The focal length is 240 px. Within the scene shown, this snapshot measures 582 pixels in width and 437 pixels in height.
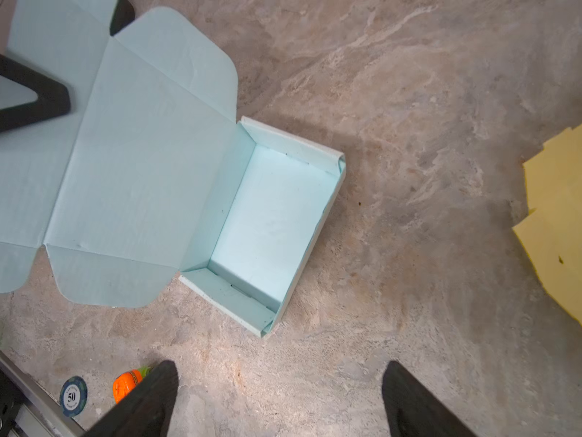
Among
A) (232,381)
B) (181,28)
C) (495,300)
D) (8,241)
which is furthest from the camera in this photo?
(232,381)

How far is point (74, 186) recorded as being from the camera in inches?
6.34

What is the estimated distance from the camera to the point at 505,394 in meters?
0.192

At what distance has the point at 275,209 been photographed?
26.8 cm

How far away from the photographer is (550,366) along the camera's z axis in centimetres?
19.1

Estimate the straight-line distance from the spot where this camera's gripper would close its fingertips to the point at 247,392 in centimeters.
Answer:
17.7

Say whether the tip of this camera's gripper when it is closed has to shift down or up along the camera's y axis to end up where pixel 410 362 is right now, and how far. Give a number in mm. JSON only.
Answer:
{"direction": "down", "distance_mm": 59}

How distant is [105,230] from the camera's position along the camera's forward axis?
0.589ft

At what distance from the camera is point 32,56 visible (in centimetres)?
13.6

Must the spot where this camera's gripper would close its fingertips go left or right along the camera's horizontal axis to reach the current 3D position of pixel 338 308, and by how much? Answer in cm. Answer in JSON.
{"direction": "right", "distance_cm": 5.2}

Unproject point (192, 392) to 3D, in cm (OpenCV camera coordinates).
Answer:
(-10.4, 17.1, 24.0)

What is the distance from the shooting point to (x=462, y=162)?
9.52 inches

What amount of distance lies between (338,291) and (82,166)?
22.6cm

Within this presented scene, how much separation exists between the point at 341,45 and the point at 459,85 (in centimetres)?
13.3

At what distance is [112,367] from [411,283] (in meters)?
0.341

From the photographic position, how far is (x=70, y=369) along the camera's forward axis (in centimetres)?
27.9

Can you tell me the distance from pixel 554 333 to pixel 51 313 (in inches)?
21.26

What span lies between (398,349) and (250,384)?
141mm

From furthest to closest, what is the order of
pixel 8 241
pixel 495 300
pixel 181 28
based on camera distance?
pixel 495 300, pixel 181 28, pixel 8 241

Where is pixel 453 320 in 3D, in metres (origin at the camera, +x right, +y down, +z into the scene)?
(0.135, 0.081, 0.211)

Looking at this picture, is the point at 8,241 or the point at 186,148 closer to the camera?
the point at 8,241

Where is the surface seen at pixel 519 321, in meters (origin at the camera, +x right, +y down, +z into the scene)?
(0.180, 0.077, 0.202)

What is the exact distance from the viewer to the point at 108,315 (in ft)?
0.933

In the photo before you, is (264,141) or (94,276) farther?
(264,141)

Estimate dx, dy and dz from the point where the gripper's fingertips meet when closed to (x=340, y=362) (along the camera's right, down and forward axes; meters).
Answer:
(0.052, 0.067, 0.129)

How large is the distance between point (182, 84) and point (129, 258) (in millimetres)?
138

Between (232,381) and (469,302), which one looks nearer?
(469,302)
